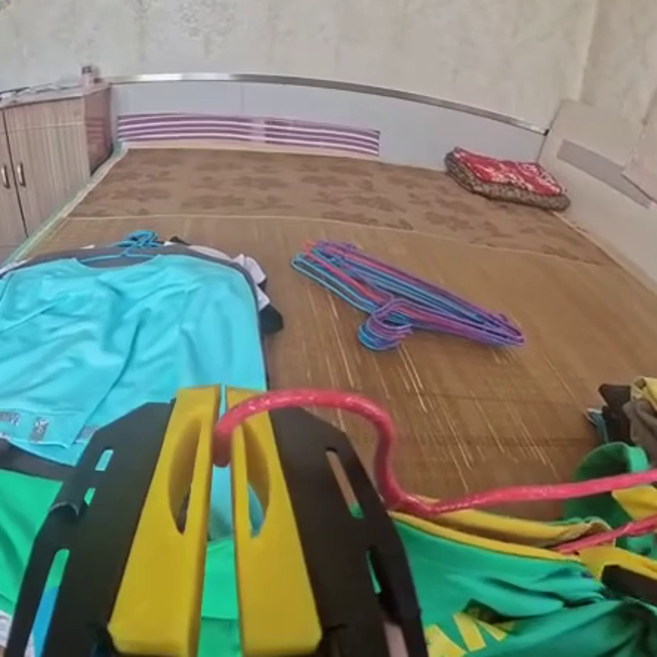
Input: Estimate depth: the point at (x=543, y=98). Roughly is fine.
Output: Maybe 2.31 m.
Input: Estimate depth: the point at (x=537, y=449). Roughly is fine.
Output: Maybe 0.68 m.
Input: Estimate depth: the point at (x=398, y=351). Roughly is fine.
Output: Maybe 0.83 m.
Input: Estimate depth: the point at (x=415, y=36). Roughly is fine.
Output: Maybe 2.03 m.
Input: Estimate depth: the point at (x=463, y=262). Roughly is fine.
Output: Maybe 1.32 m.
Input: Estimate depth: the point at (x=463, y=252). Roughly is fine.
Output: Maybe 1.40 m.
